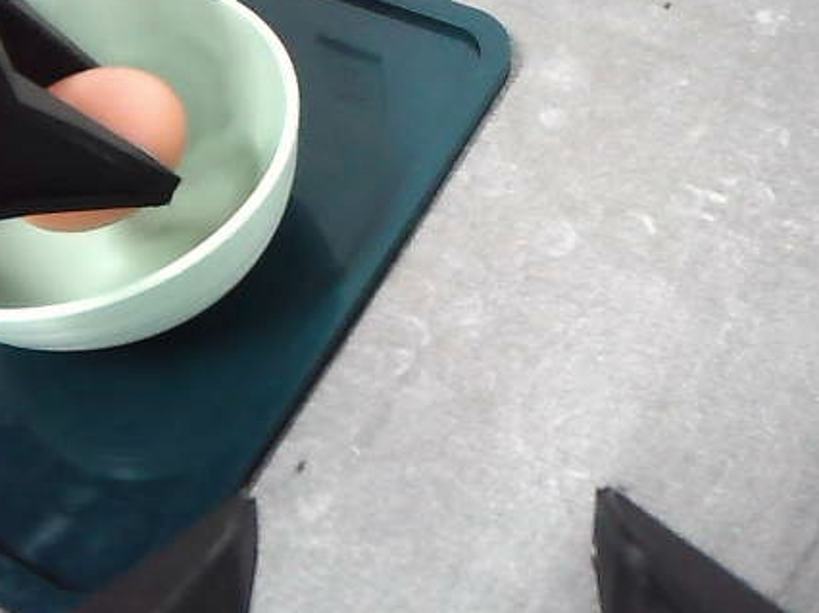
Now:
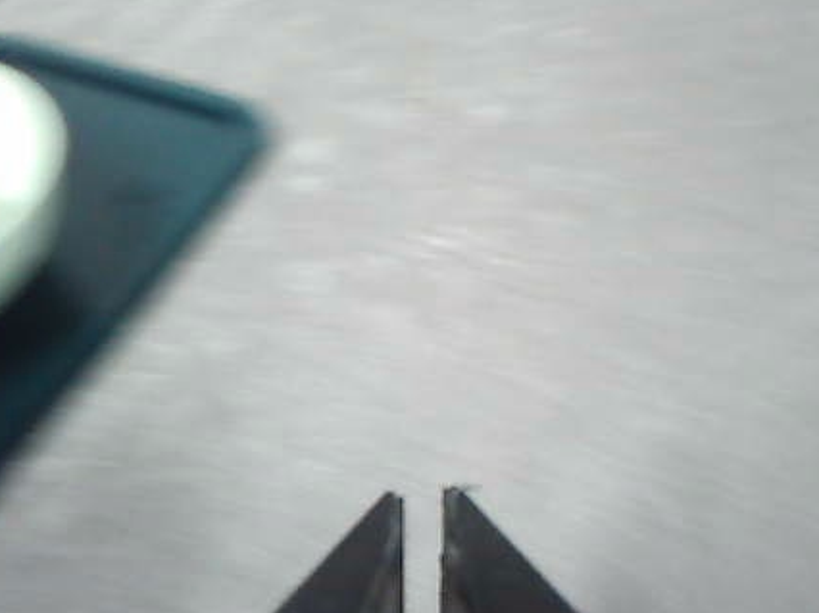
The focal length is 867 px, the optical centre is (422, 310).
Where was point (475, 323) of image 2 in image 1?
[754, 303]
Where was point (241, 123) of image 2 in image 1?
[484, 43]
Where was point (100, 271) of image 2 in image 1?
[344, 227]
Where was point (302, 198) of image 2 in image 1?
[552, 137]
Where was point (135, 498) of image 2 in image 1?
[391, 491]
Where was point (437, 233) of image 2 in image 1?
[708, 184]
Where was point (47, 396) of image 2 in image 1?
[301, 375]
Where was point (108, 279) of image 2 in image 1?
[352, 237]
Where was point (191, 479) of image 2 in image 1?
[446, 474]
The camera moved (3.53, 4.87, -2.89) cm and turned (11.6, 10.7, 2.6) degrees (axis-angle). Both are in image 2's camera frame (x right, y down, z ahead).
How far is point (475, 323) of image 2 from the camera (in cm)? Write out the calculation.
In image 1: (754, 303)
Lens distortion: small
With the camera's turn undone = (754, 303) rotated by (-11.6, -10.7, -2.6) degrees = (586, 466)
Parallax in y = 466 − 323 = 143 px
Pixels from centre = 466 − 310 = 156 px
Depth = (focal length × move down − pixels from centre × move ahead) / parallax = (867 × 4.87 − 156 × (-2.89)) / 143 = (4222.29 − (-450.84)) / 143 = 4673.13 / 143 = 32.7 cm
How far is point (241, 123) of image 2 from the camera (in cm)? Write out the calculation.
In image 1: (484, 43)
Lens distortion: small
With the camera's turn undone = (484, 43) rotated by (-11.6, -10.7, -2.6) degrees = (314, 227)
Parallax in y = 227 − 123 = 104 px
Pixels from centre = 227 − 310 = -83 px
Depth = (focal length × move down − pixels from centre × move ahead) / parallax = (867 × 4.87 − (-83) × (-2.89)) / 104 = (4222.29 − 239.87) / 104 = 3982.42 / 104 = 38.3 cm
